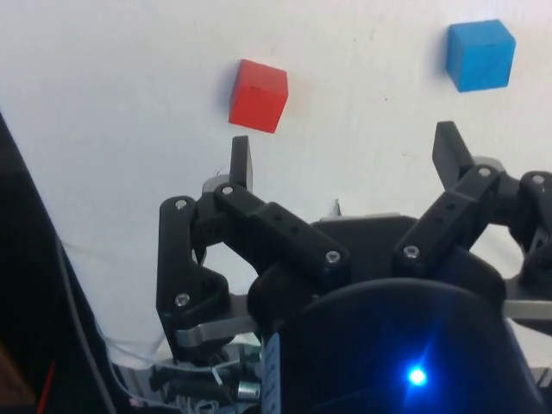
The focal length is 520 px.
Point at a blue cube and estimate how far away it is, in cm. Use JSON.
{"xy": [480, 55], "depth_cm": 50.0}
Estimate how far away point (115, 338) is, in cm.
87.5
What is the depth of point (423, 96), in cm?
58.5
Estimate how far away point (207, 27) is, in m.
0.524
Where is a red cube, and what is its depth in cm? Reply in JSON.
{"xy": [258, 96], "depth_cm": 52.0}
